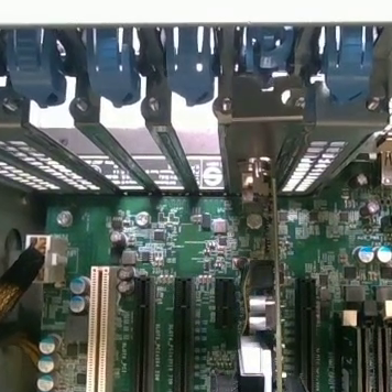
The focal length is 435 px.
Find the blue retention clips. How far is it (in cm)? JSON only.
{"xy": [192, 64], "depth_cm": 10.8}
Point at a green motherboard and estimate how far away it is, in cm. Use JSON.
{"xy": [192, 241], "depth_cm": 22.6}
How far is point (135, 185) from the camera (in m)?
0.209
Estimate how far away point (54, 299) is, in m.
0.223
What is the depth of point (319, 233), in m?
0.226
